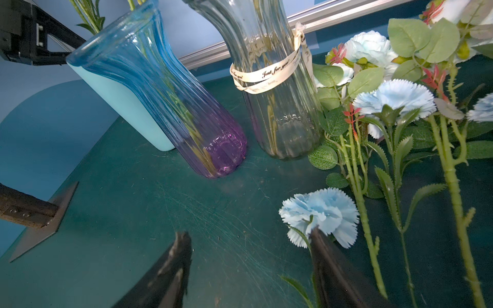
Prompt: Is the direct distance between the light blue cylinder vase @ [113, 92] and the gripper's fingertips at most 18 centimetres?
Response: No.

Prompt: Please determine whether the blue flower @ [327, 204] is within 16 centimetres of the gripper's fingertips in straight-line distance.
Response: Yes.

